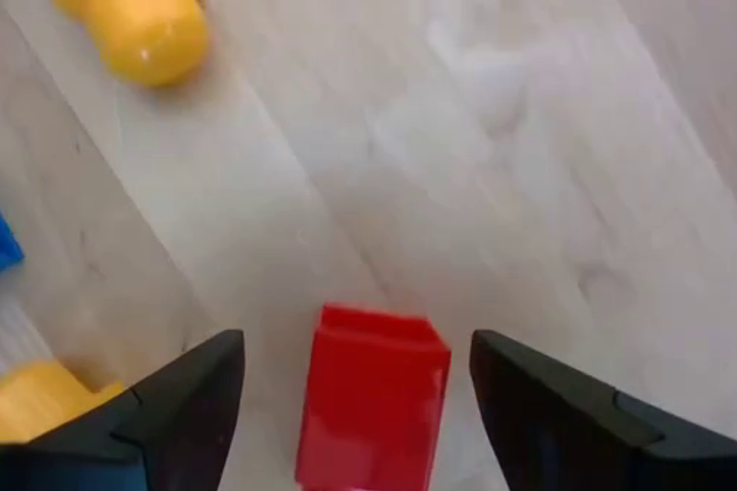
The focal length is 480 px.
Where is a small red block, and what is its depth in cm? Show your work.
Pixel: (380, 356)
Edge pixels: (305, 394), (440, 414)
Apparent span = √((440 - 305)² + (414 - 394)²) = 136 px
Real span ≈ 2.9 cm
Depth = focal length × real span / apparent span = 480 × 2.9 / 136 = 10.2 cm
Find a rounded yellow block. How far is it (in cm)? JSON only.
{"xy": [38, 397], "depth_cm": 11.9}
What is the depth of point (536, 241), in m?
0.129
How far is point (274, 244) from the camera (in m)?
0.134
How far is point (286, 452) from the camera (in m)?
0.140
